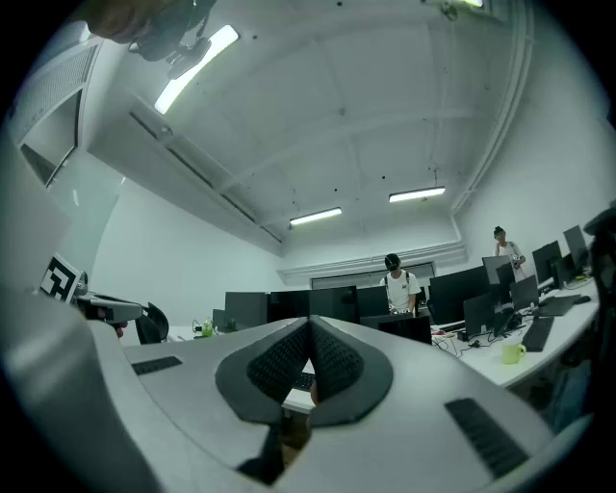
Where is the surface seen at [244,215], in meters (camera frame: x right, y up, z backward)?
(-1.775, 0.824, -3.700)

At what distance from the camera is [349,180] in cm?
295.1

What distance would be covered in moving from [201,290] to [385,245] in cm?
427.0

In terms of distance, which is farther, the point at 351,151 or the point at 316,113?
the point at 351,151

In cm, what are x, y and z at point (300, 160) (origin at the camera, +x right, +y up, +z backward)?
(-18.6, 160.0, -250.0)

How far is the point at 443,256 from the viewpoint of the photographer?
311.7 cm

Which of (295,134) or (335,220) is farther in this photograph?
(335,220)

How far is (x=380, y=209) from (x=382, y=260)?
4.411 feet

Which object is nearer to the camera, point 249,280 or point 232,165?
point 232,165

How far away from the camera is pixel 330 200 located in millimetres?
3393

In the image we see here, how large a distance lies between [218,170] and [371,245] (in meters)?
4.079

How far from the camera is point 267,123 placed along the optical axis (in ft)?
5.931

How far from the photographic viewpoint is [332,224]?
14.644 feet

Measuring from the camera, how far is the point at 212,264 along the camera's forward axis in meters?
2.498

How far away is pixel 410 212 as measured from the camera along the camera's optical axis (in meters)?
3.543

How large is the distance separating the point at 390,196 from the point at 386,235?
143.2cm

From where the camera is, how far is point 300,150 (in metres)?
2.174
